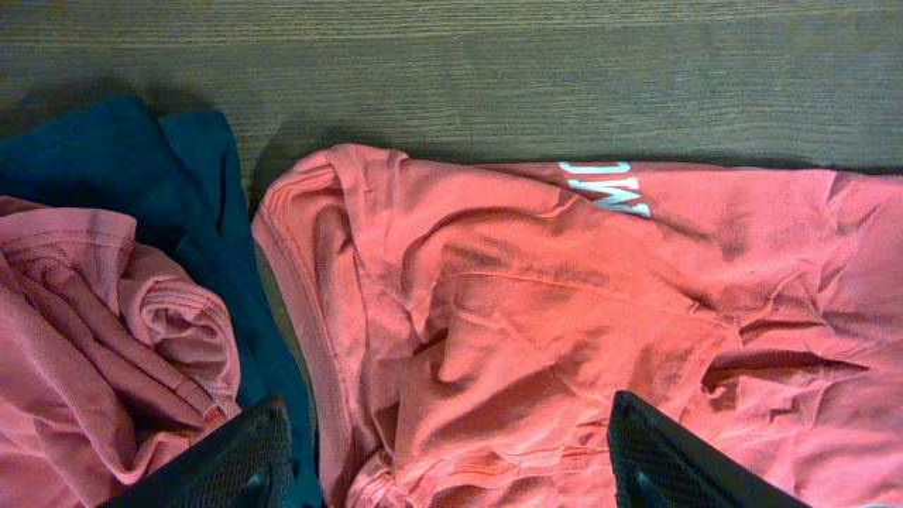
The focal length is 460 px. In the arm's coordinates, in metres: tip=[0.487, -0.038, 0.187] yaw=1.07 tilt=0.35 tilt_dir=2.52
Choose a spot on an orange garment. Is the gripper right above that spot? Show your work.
Orange garment: pixel (510, 289)
Going straight down, the gripper lands at: (437, 277)
Offset right in the picture ≈ 0.043 m
Offset up in the picture ≈ -0.006 m
Picture right, in the arm's axes = (cos(yaw), sin(yaw)) = (cos(1.07), sin(1.07)) = (0.480, 0.877)
Picture up, in the arm's axes = (-sin(yaw), cos(yaw)) = (-0.877, 0.480)
Move = offset right × picture right + offset up × picture up = 0.043 × (0.480, 0.877) + (-0.006) × (-0.877, 0.480) = (0.026, 0.035) m
Goal = tip + move = (0.487, -0.038) + (0.026, 0.035) = (0.513, -0.003) m
Length of the move = √(0.026² + 0.035²) = 0.044 m
Lined up (within 0.02 m)? 0.044 ≥ 0.02, so no
